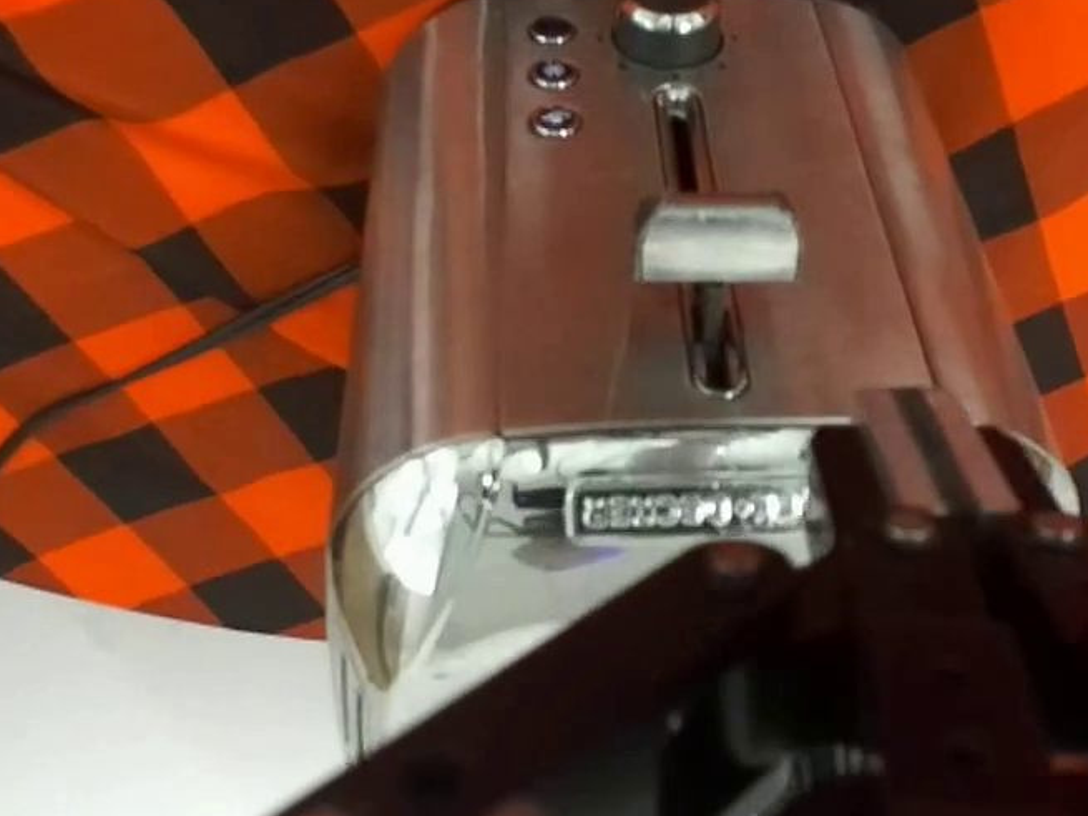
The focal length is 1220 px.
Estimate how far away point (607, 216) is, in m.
0.25
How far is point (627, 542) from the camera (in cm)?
22.6
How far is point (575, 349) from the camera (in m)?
0.23
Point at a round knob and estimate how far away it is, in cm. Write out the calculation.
Position in the image: (666, 35)
Endpoints: (618, 19), (720, 19)
Apparent size = 720 - 618 = 102 px
Physical size: about 2.4 cm
Distance from the camera = focal length * physical size / apparent size = 1220 * 2.4 / 102 = 28.7 cm
